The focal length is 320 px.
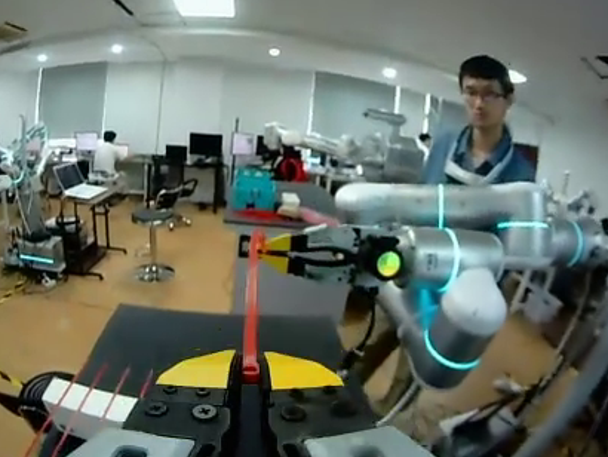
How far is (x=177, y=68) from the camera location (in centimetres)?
442.5

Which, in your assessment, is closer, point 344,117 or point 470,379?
point 470,379

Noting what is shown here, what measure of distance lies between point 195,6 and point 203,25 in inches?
25.19

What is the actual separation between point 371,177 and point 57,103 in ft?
18.796

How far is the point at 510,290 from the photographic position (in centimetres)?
328.9

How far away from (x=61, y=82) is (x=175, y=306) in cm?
518.1

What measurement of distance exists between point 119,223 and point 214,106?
2467 millimetres

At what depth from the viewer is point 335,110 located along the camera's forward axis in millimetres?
5071

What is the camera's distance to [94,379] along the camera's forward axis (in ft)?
1.789

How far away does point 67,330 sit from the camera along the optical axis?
1.580m

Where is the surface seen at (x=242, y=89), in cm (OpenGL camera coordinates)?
(-95.6, 228.2, -473.4)

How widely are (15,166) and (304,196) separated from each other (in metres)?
2.623

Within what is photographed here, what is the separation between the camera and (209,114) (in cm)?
476.5

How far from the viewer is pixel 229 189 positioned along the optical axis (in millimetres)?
4662

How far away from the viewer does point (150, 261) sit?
2.799 metres

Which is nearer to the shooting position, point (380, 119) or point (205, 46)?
point (380, 119)

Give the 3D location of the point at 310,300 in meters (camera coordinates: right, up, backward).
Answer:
(0.052, -0.484, -2.085)

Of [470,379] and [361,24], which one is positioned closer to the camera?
[470,379]

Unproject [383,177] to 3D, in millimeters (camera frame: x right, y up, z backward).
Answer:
(648, 404, -2464)

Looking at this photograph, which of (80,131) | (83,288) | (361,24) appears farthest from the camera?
(80,131)

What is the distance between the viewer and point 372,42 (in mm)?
3355

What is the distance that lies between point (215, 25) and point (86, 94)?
313.1 centimetres

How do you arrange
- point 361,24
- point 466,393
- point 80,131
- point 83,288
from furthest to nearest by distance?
point 80,131
point 361,24
point 83,288
point 466,393
